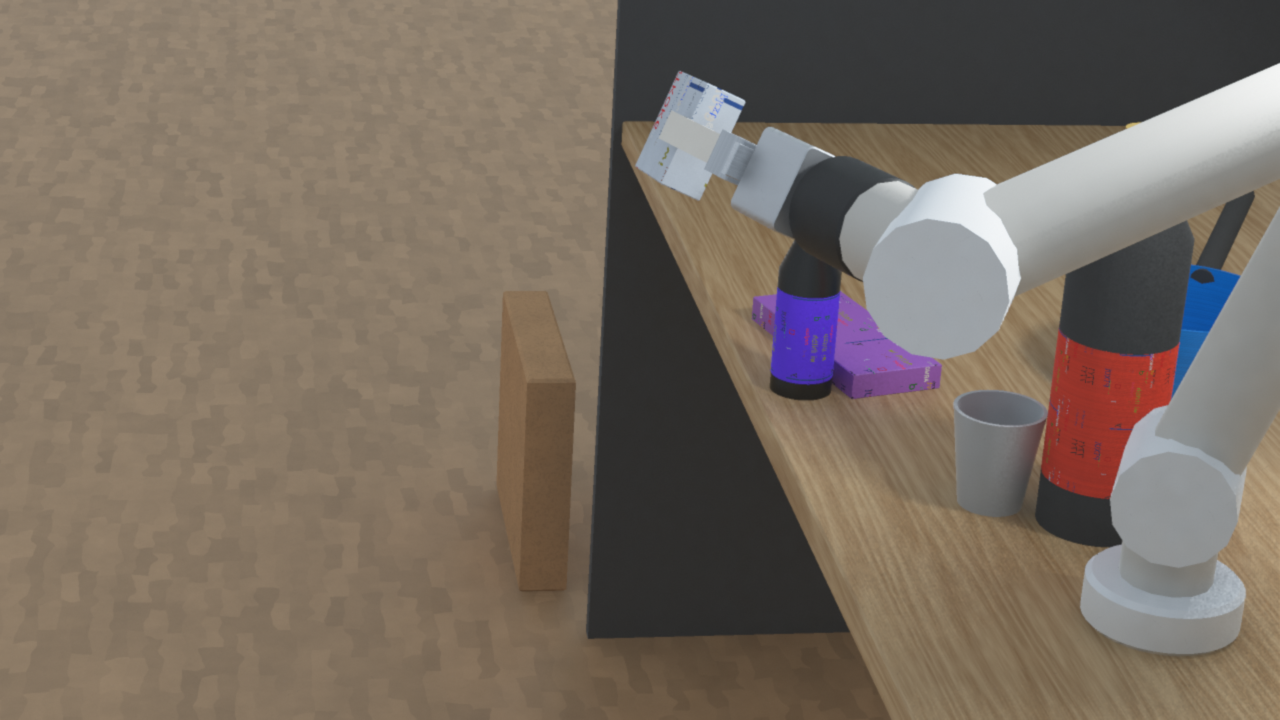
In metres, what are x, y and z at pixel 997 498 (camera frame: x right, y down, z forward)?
(0.271, 0.105, 1.811)

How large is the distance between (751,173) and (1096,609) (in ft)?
1.31

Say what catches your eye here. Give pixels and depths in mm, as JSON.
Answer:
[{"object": "bottle", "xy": [804, 326], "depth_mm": 1985}]

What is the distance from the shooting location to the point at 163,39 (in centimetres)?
553.8

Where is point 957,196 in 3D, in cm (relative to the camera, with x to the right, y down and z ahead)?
(18.4, -9.5, 138.4)

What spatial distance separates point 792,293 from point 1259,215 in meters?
0.79

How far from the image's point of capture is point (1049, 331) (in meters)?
2.19

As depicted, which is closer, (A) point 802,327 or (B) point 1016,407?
(B) point 1016,407

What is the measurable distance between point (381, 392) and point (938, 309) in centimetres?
239.7

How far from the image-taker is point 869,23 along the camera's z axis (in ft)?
9.01

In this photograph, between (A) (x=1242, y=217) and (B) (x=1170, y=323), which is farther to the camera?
(A) (x=1242, y=217)

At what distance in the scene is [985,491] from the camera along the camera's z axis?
5.938 ft

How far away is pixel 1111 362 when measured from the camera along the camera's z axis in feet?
5.66

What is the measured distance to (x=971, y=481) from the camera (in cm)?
181.3

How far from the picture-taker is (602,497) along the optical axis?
9.599 ft

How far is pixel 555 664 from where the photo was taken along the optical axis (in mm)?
2934

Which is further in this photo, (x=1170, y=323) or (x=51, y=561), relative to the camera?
(x=51, y=561)

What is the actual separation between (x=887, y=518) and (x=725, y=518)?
1.16 meters
